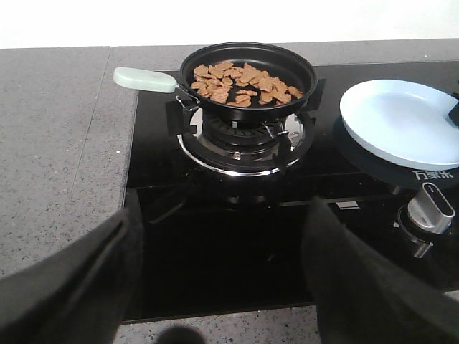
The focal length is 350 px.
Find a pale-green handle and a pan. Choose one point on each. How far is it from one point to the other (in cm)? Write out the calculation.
Pale-green handle: at (130, 78), depth ≈ 34.2 cm
Pan: at (282, 64), depth ≈ 46.6 cm
Offset in the image plane ≈ 17.3 cm
Depth offset = 46.6 − 34.2 = 12.4 cm
Distance = √(offset in the image plane² + depth offset²) = √(17.3² + 12.4²) = 21.3 cm
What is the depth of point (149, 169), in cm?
41.9
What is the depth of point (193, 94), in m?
0.385
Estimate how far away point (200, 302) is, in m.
0.304
